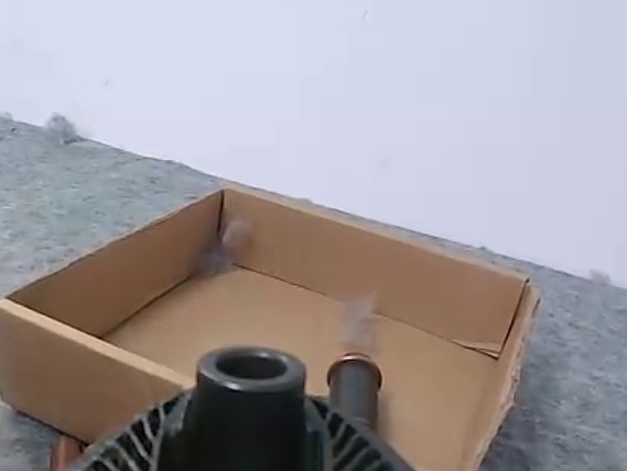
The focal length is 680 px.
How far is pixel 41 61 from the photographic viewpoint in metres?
0.52

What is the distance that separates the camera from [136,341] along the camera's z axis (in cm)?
27.8

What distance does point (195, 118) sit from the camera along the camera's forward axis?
0.48 meters

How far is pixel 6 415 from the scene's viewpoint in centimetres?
22.6

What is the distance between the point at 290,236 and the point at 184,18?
205 mm

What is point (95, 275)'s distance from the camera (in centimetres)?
26.5

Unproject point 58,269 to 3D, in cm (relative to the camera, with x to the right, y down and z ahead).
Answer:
(-9.4, 1.2, 24.6)

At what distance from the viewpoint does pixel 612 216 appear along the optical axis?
39.2 centimetres

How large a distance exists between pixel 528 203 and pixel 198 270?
0.658 ft

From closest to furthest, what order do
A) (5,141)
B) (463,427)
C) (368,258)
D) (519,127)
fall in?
(463,427) < (368,258) < (519,127) < (5,141)

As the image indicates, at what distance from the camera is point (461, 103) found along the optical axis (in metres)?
0.41

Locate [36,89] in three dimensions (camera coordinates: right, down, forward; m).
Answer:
(-0.215, -0.113, 0.531)

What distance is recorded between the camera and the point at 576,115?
1.267 feet

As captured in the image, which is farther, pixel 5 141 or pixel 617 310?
pixel 5 141

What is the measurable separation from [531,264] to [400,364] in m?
0.16

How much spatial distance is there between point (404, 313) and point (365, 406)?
10.4 cm

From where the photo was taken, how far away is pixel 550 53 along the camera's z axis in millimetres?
383

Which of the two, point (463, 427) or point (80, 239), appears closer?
point (463, 427)

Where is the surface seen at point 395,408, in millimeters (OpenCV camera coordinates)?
(32, 67, 261)

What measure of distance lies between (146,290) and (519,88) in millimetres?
238

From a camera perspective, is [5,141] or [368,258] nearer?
[368,258]

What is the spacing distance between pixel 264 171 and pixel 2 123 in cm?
22.9

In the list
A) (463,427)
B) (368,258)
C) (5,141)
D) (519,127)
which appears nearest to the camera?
(463,427)
